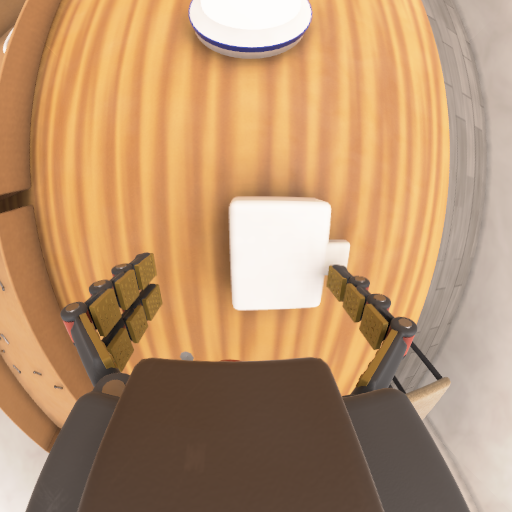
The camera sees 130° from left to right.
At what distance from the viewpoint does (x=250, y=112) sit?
0.17 m

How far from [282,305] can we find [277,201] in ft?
0.29

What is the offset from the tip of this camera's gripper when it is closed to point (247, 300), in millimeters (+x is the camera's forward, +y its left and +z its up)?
(19, -3, -21)

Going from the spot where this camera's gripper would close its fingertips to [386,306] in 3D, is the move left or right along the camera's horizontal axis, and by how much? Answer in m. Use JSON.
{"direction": "right", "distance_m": 0.083}

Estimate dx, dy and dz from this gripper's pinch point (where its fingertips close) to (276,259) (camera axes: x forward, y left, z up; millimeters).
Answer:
(8, -26, 14)

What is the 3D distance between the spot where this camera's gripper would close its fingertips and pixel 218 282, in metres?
0.06

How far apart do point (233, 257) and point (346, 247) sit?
0.09 metres

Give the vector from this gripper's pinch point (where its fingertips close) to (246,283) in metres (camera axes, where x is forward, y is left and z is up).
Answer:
(0.013, -0.003, -0.006)

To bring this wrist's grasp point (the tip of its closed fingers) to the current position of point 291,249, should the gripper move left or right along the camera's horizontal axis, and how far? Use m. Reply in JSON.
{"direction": "right", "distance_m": 0.038}

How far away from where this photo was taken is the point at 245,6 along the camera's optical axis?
0.336 feet

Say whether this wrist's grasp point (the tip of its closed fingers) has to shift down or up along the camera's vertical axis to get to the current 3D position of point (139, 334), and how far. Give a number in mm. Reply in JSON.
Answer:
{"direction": "down", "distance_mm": 34}

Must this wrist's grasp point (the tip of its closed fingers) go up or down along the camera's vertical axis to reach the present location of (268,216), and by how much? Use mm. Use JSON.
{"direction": "up", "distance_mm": 46}

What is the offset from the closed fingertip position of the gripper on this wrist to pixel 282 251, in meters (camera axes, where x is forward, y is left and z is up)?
(0.006, -0.031, 0.020)

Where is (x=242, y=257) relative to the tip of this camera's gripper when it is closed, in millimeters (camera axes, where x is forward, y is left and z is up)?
(6, 0, 15)

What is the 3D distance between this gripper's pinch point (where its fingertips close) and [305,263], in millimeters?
52

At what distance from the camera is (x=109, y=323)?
0.308 feet

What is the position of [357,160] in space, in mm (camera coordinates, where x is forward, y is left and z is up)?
(186, -97, 91)

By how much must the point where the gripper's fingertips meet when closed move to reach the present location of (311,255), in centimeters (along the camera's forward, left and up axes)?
(0.8, -5.5, 1.7)

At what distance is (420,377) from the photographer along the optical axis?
1474 millimetres
